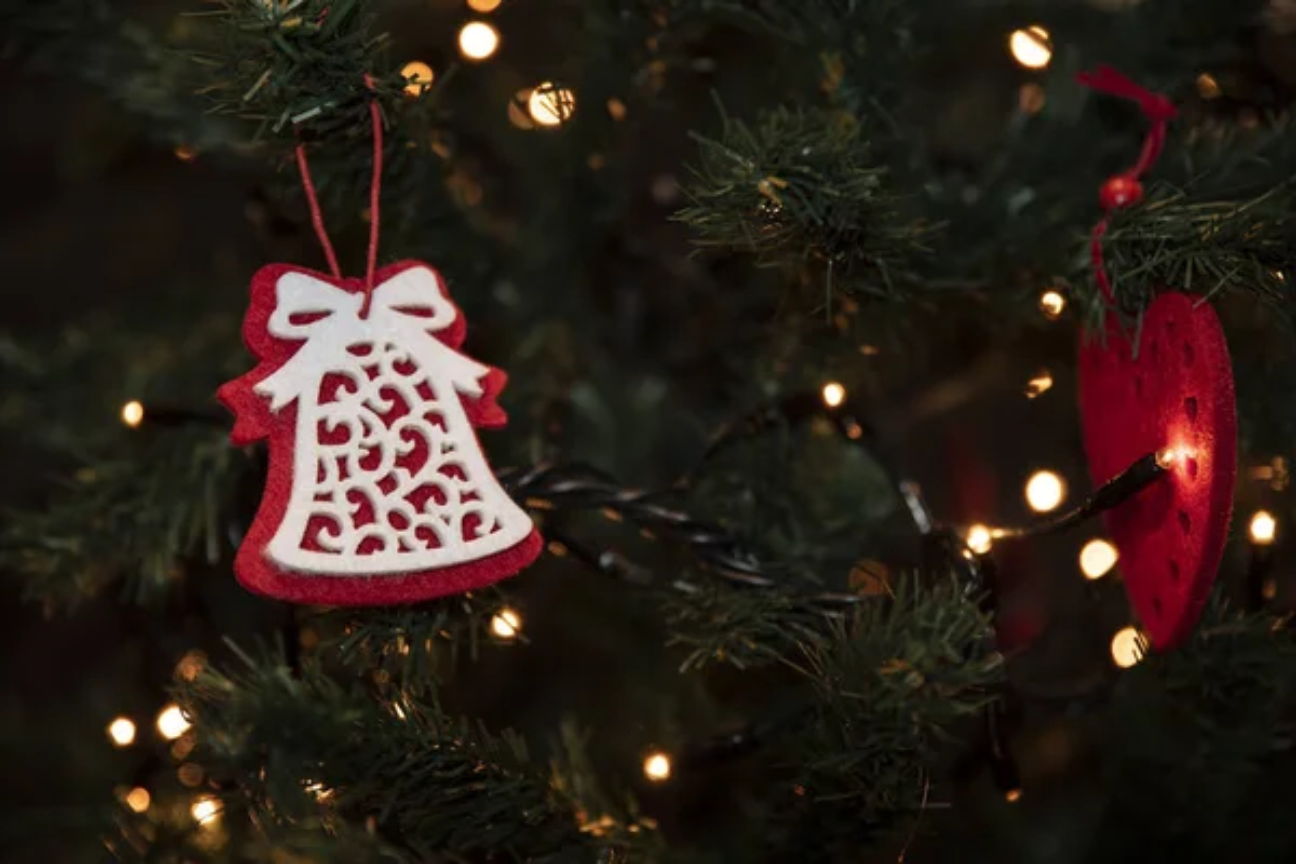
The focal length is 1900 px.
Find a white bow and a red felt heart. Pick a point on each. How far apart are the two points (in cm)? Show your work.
White bow: pixel (346, 327), depth ~ 44.1 cm
Red felt heart: pixel (1154, 422), depth ~ 44.7 cm
Gap in the image plane ~ 19.1 cm
Depth gap = 44.7 - 44.1 = 0.6 cm
Straight-line distance = sqrt(gap in the image plane**2 + depth gap**2) = sqrt(19.1**2 + 0.6**2) = 19.1 cm
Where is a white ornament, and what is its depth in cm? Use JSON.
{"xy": [381, 435], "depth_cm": 43.2}
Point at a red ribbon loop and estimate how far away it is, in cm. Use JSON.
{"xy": [1148, 158], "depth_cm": 47.4}
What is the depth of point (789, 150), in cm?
42.7
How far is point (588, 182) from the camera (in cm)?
57.4
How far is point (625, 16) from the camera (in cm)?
51.0
